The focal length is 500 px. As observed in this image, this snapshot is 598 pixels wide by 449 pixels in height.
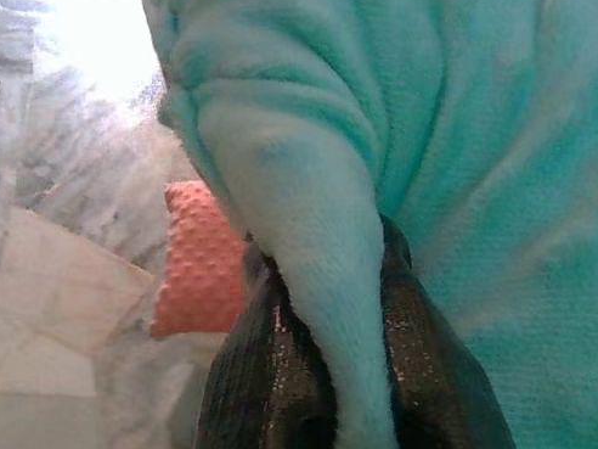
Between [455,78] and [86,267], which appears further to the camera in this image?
[86,267]

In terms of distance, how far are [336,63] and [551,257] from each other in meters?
0.056

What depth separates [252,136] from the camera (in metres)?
0.077

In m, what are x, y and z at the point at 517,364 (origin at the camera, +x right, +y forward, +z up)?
(0.038, 0.087, -0.024)

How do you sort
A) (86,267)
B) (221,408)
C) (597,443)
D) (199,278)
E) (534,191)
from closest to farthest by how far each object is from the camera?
(221,408) < (597,443) < (534,191) < (199,278) < (86,267)

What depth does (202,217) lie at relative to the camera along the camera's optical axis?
67.4cm

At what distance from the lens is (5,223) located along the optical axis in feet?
3.402

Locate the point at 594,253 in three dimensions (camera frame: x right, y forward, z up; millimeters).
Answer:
(56, 95, -6)

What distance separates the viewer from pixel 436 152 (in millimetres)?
106

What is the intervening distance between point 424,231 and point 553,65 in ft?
0.172

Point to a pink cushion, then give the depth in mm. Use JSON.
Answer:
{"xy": [203, 276], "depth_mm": 617}

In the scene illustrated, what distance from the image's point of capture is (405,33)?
10.8cm

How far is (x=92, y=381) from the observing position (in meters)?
0.872

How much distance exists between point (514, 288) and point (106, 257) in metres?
1.054

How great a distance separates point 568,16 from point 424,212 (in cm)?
6.3

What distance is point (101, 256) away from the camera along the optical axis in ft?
3.432

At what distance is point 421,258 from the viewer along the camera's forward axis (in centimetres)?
10.1

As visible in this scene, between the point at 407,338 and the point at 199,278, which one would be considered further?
the point at 199,278
